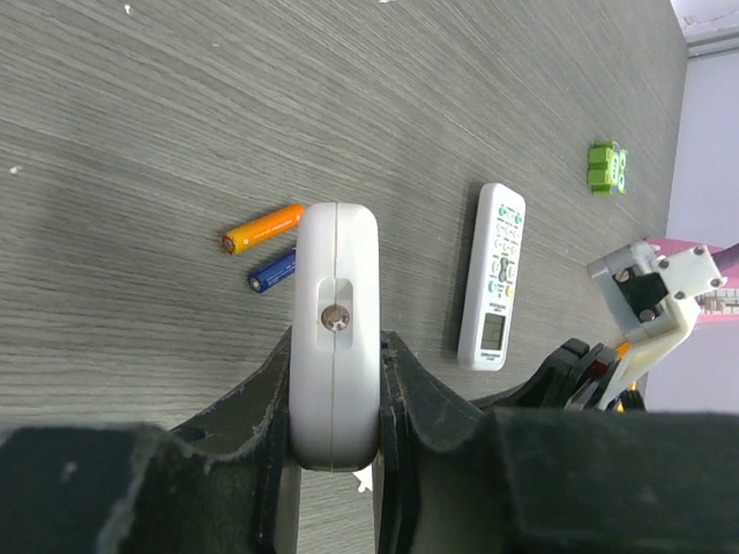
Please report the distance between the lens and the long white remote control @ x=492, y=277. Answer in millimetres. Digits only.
347
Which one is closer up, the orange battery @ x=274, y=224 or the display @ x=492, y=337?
orange battery
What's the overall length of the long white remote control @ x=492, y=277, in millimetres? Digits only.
130
